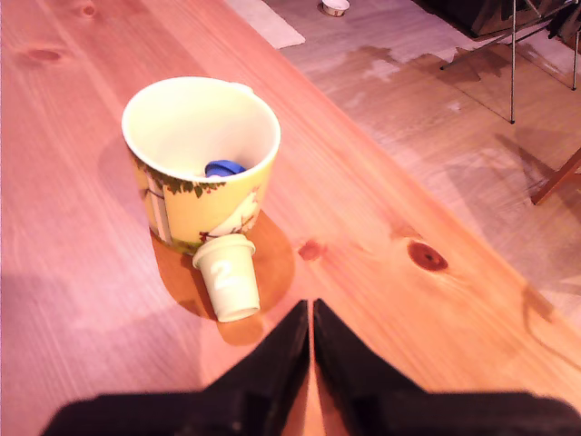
(1) How far away from the viewer does the yellow-green coffee cup @ (x=201, y=163) sit, in centimeters?
Solution: Roughly 28.0 cm.
(2) Roughly how far is pixel (x=533, y=129) from the yellow-green coffee cup @ (x=201, y=163) in the actual scene, in centimeters?
Solution: Roughly 181.5 cm.
(3) The wooden desk @ (x=380, y=226) — depth, in centimeters?
Solution: Roughly 30.0 cm.
(4) For the log: distance between the wooden desk @ (x=380, y=226) and the pale cream coffee capsule @ (x=228, y=276), in centimeters?
Solution: Roughly 12.9 cm.
(5) Depth estimate for pixel (x=351, y=291), please. [centimeters]
Solution: Roughly 26.3 cm.
(6) closest to cam between pixel (x=418, y=37) and the pale cream coffee capsule @ (x=228, y=276)?
Solution: The pale cream coffee capsule @ (x=228, y=276).
(7) distance pixel (x=494, y=262) and pixel (x=351, y=291)
[centimeters]
Solution: Roughly 11.5 cm.
(8) Estimate how far pixel (x=494, y=65) lies from pixel (x=261, y=241) in the physical scene. [centimeters]
Solution: Roughly 211.3 cm.
